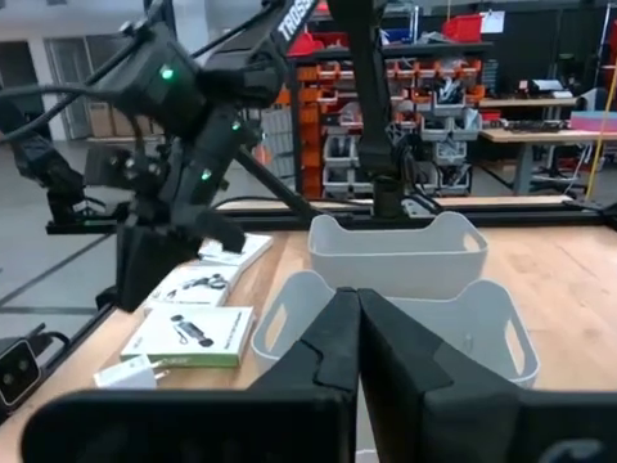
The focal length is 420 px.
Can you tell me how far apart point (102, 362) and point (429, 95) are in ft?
6.70

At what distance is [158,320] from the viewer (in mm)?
452

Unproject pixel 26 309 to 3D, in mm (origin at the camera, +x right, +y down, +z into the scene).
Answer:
(-1504, 415, 2224)

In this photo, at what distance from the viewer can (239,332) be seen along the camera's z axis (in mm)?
426

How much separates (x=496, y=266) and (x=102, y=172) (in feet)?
1.62

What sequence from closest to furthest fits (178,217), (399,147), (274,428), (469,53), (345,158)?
1. (274,428)
2. (178,217)
3. (399,147)
4. (469,53)
5. (345,158)

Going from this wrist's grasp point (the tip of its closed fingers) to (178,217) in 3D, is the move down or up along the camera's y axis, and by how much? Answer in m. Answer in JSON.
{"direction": "up", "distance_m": 0.030}

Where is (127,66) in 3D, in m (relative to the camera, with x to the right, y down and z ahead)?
(-0.148, -0.135, 0.343)

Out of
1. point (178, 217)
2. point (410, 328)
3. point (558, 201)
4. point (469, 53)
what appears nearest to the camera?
point (410, 328)

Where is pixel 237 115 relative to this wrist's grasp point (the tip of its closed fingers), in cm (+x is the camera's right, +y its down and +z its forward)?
(-8.0, -13.0, 28.8)

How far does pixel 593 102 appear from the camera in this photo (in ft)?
9.96

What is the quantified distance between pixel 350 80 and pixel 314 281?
2.06m

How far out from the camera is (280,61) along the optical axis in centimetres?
41.4

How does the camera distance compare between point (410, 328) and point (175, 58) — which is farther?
point (175, 58)

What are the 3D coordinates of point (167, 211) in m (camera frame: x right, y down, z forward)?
(-0.118, -0.017, 0.350)

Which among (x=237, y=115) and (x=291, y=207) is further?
(x=291, y=207)

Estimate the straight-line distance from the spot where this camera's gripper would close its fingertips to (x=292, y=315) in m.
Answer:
0.28

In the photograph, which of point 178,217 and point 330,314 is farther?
point 178,217

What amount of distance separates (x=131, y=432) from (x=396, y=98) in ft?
7.51

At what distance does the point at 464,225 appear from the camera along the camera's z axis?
0.51 m

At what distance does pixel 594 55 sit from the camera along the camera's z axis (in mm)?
3332

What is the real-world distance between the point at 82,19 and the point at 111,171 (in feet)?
18.17

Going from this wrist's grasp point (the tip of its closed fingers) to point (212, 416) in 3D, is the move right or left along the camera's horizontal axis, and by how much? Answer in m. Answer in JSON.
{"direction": "left", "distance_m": 0.020}

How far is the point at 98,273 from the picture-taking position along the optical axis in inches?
102.00

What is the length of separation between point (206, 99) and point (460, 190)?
2.04 metres

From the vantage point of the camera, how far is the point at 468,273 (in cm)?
43.1

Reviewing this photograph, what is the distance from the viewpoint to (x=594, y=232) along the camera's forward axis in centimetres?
66.4
